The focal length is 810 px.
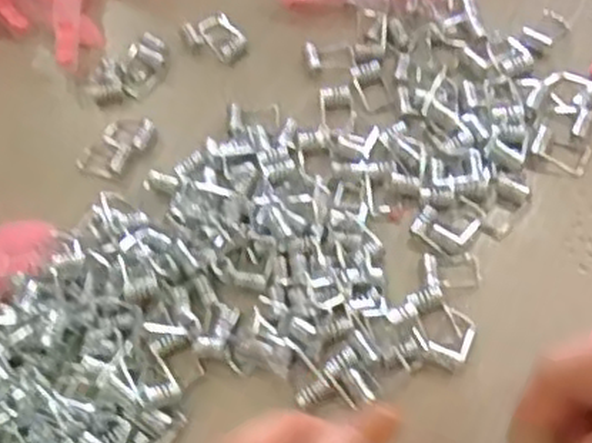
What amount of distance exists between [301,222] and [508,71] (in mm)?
113

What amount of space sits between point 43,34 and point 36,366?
183 millimetres

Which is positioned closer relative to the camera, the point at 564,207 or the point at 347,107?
the point at 564,207

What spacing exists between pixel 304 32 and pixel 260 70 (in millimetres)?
29

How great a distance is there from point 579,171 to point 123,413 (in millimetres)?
202

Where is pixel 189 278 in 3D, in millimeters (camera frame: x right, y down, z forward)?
(-42, 23, 323)

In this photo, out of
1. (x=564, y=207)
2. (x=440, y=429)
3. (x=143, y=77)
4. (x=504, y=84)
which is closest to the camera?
(x=440, y=429)

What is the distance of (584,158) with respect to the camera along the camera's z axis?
327 millimetres

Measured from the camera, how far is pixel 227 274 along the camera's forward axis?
0.323 m

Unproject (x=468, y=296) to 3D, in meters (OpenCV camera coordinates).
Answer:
(0.065, 0.029, 0.304)

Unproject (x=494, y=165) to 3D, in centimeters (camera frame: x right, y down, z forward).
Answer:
(8.0, -2.2, 32.7)

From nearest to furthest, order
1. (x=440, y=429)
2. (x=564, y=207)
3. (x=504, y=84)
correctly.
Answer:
(x=440, y=429), (x=564, y=207), (x=504, y=84)

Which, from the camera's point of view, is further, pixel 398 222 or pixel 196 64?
pixel 196 64

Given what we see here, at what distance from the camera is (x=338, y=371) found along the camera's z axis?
294 mm

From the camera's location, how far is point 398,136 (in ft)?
1.120

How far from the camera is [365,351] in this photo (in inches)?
11.68

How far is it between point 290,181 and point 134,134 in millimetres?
83

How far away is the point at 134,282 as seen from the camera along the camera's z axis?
322mm

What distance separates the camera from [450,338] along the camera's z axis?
298mm

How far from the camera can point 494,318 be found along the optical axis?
0.299 meters

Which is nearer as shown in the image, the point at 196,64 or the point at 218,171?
the point at 218,171

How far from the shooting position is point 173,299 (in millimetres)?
323
